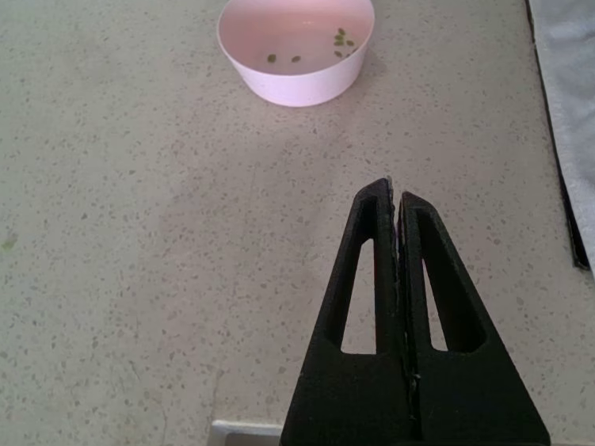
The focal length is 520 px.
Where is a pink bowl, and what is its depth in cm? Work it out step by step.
Location: (295, 38)
Endpoints: (218, 17), (365, 54)
Span in the image = √((365 - 218)² + (54 - 17)²) = 152 px
True span ≈ 12.2 cm
Distance = focal length × true span / span in the image = 520 × 12.2 / 152 = 41.7 cm
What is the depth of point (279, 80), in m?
0.374
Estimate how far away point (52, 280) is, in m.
0.349
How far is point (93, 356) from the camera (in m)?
0.321
